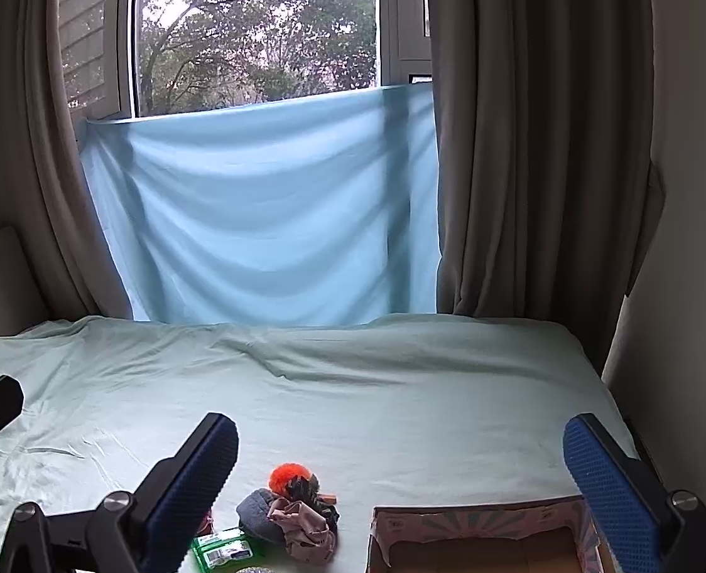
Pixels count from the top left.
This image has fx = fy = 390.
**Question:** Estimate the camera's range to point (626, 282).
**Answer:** about 831 mm

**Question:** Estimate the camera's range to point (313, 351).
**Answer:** about 911 mm

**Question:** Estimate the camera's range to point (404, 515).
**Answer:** about 460 mm

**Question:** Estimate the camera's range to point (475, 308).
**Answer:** about 978 mm

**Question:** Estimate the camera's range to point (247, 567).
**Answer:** about 471 mm

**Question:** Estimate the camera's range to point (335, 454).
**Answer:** about 674 mm

